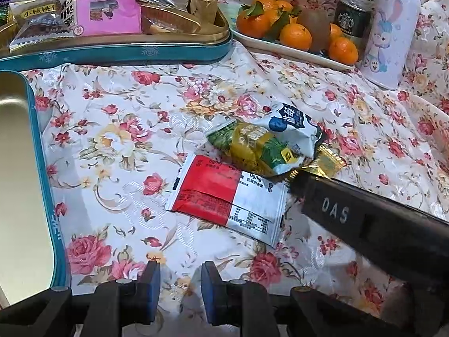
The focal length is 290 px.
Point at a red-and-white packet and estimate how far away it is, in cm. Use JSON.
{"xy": [212, 190], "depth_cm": 18.4}
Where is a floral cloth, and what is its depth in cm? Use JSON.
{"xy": [119, 132], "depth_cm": 21.4}
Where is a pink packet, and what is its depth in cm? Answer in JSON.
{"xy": [111, 9], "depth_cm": 24.3}
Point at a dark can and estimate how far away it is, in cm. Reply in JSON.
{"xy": [354, 14], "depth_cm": 30.5}
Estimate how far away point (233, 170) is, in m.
0.191
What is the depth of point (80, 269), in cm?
15.9
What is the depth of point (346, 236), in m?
0.097
